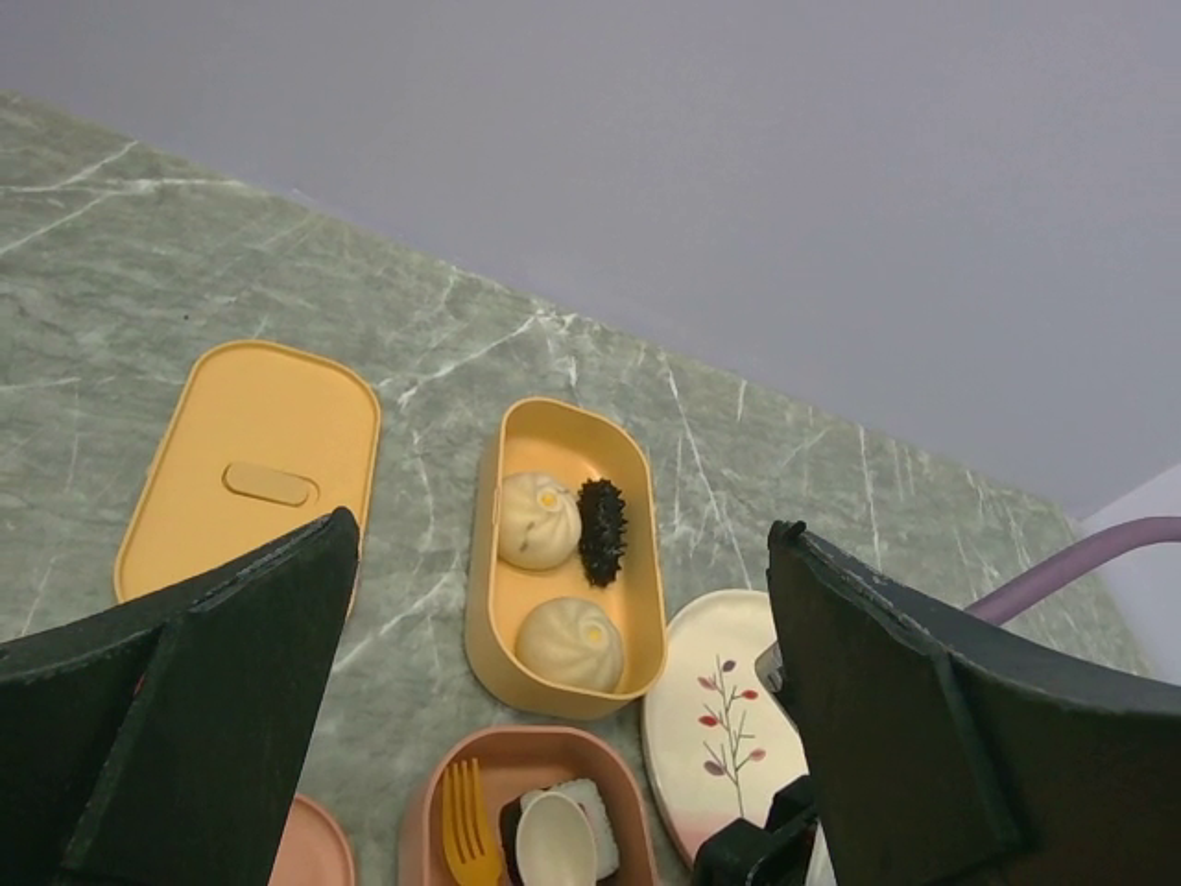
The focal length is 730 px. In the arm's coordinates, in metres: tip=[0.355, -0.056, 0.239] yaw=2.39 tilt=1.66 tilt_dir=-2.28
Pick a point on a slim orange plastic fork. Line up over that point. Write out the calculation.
Slim orange plastic fork: at (469, 844)
Going straight down, the gripper lands at: (313, 830)
Offset right in the picture ≈ 0.060 m
Offset up in the picture ≈ 0.000 m
Picture right, in the arm's axes = (cos(yaw), sin(yaw)) = (cos(2.39), sin(2.39)) = (-0.731, 0.683)
Picture up, in the arm's axes = (-sin(yaw), cos(yaw)) = (-0.683, -0.731)
Move = offset right * picture right + offset up * picture up = 0.060 * (-0.731, 0.683) + 0.000 * (-0.683, -0.731) = (-0.044, 0.041) m
Goal = tip + move = (0.355, -0.056) + (-0.044, 0.041) = (0.311, -0.015) m
Distance to move = sqrt((-0.044)^2 + 0.041^2) = 0.060 m
Already lined up (within 0.02 m)? 0.060 >= 0.02, so no
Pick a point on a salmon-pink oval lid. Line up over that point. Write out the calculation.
Salmon-pink oval lid: at (314, 857)
Going straight down, the gripper lands at: (313, 830)
Offset right in the picture ≈ 0.004 m
Offset up in the picture ≈ -0.009 m
Picture right, in the arm's axes = (cos(yaw), sin(yaw)) = (cos(2.39), sin(2.39)) = (-0.731, 0.683)
Picture up, in the arm's axes = (-sin(yaw), cos(yaw)) = (-0.683, -0.731)
Move = offset right * picture right + offset up * picture up = 0.004 * (-0.731, 0.683) + (-0.009) * (-0.683, -0.731) = (0.003, 0.009) m
Goal = tip + move = (0.355, -0.056) + (0.003, 0.009) = (0.358, -0.047) m
Distance to move = sqrt(0.003^2 + 0.009^2) = 0.009 m
Already lined up (within 0.02 m)? 0.009 < 0.02, so yes
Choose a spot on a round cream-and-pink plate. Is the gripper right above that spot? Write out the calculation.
Round cream-and-pink plate: at (724, 748)
Going straight down, the gripper lands at: (313, 830)
Offset right in the picture ≈ 0.209 m
Offset up in the picture ≈ 0.075 m
Picture right, in the arm's axes = (cos(yaw), sin(yaw)) = (cos(2.39), sin(2.39)) = (-0.731, 0.683)
Picture up, in the arm's axes = (-sin(yaw), cos(yaw)) = (-0.683, -0.731)
Move = offset right * picture right + offset up * picture up = 0.209 * (-0.731, 0.683) + 0.075 * (-0.683, -0.731) = (-0.204, 0.088) m
Goal = tip + move = (0.355, -0.056) + (-0.204, 0.088) = (0.151, 0.032) m
Distance to move = sqrt((-0.204)^2 + 0.088^2) = 0.222 m
Lined up (within 0.02 m)? 0.222 >= 0.02, so no
